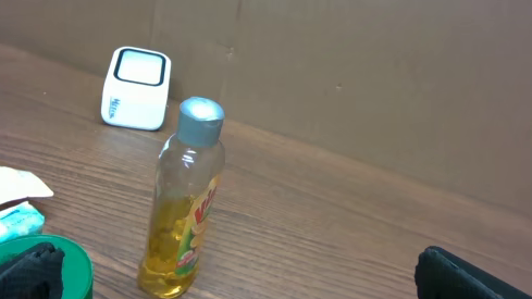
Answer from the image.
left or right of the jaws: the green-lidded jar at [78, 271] The side of the gripper that the green-lidded jar at [78, 271] is on is the left.
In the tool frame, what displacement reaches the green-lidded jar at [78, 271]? In the tool frame, the offset from the fingertips to the green-lidded jar at [78, 271] is 94 mm to the left, 79 mm down and 72 mm forward.
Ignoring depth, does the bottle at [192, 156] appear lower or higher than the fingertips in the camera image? In the camera image, the bottle at [192, 156] appears higher than the fingertips.
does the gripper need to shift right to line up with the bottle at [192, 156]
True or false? false
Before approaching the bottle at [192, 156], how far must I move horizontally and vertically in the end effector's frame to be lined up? In the tool frame, pointing the fingers straight at the bottle at [192, 156] calls for a shift of 39 mm to the left and 42 mm down.
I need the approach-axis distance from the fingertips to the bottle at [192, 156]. Depth-wise, along the approach, the bottle at [192, 156] lies in front of the fingers by 139 mm.
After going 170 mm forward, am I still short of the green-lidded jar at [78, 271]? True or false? false
